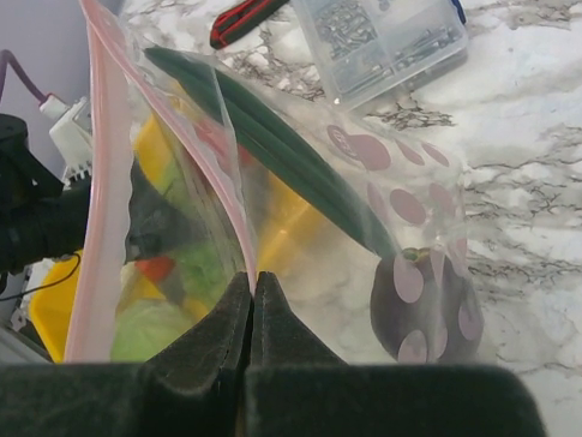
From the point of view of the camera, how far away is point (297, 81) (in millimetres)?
537

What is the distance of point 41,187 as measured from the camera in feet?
1.20

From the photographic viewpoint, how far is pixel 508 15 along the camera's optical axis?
0.44 metres

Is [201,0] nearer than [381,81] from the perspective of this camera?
No

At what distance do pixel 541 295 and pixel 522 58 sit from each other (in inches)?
8.25

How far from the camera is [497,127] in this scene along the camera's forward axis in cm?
42.1

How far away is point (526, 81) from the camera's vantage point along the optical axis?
1.372ft

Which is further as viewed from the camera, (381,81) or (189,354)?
(381,81)

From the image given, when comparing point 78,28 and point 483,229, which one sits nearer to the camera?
point 483,229

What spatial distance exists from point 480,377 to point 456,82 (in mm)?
459

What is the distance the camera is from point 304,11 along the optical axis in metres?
0.52

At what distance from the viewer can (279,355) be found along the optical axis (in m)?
0.08

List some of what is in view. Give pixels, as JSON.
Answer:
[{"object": "zip-top bag", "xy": [287, 195]}]

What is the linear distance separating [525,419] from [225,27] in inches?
24.34

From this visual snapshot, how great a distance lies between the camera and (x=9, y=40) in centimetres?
65.3

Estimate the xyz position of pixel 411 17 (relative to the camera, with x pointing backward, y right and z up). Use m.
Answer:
(-0.467, 0.118, 0.198)

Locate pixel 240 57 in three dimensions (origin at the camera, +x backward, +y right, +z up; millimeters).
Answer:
(-586, -63, 201)

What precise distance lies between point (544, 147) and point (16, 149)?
416 mm
